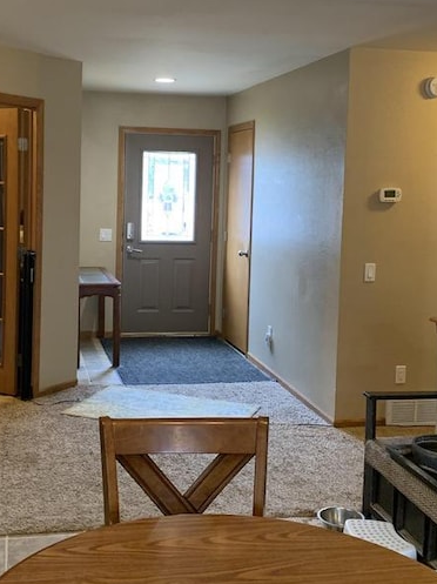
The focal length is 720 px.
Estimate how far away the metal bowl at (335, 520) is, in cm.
290.4
